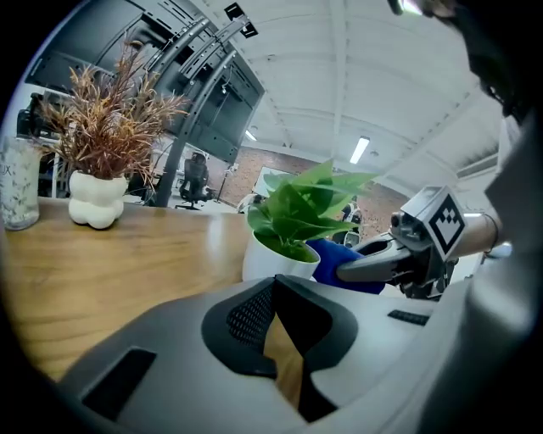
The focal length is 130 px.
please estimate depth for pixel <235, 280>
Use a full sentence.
The range from the camera to pixel <235, 280> is 0.18 m.

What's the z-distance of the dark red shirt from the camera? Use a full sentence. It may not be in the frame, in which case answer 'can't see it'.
can't see it

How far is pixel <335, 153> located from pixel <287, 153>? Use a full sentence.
distance from pixel <335, 153> to pixel <287, 153> is roughly 1.35 m

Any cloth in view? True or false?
True

